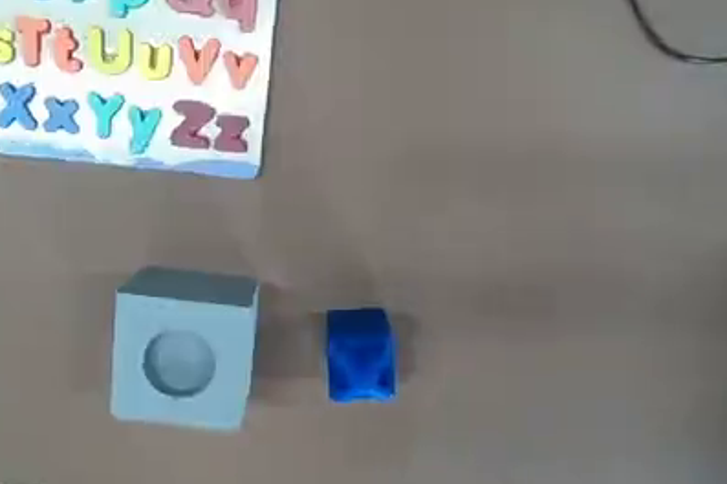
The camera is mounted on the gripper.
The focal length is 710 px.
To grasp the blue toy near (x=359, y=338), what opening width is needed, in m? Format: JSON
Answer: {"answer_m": 0.046}
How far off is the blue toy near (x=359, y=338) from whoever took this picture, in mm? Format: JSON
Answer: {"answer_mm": 493}
